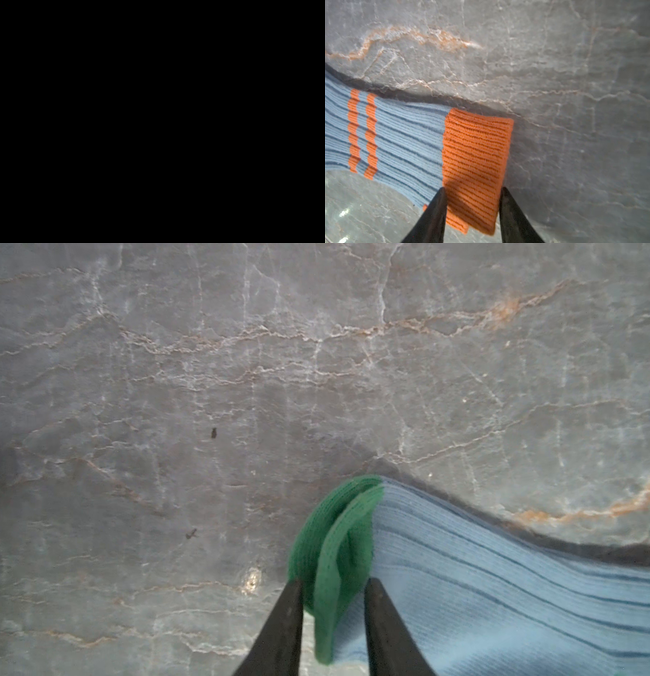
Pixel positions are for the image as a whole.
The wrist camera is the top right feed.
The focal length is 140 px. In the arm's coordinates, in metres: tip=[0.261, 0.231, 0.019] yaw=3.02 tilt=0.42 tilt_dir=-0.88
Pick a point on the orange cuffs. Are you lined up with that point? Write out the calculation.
Orange cuffs: at (476, 147)
Where the gripper would land: (472, 196)
Error right in the image: about 0.004 m
Error up in the image: about 0.035 m
Image right, in the arm's axes = (cos(yaw), sin(yaw)) = (cos(3.02), sin(3.02)) = (-0.993, 0.121)
Image up, in the arm's axes = (-sin(yaw), cos(yaw)) = (-0.121, -0.993)
Move = error right * image right + error up * image up = 0.004 * (-0.993, 0.121) + 0.035 * (-0.121, -0.993) = (-0.008, -0.034) m
New position = tip + move = (0.261, 0.231) + (-0.008, -0.034) = (0.253, 0.197) m
Distance to move = sqrt((-0.008)^2 + (-0.034)^2) = 0.035 m
Lined up (within 0.02 m)? 0.035 >= 0.02, so no
